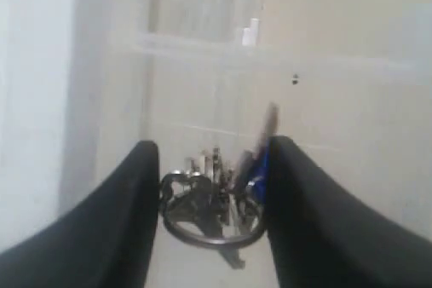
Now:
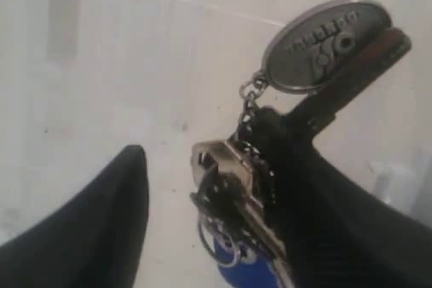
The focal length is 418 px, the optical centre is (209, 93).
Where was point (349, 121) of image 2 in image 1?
hidden
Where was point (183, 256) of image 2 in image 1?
out of view
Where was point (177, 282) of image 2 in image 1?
out of view
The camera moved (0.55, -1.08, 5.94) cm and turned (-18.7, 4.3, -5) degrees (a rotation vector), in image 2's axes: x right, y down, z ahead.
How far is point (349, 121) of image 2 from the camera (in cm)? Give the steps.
Same point in image 1: hidden, so can't triangulate
Depth by eye ~ 26.9 cm
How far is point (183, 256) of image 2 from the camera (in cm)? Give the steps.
Same point in image 1: out of view, so can't triangulate
Depth by eye ~ 32.4 cm
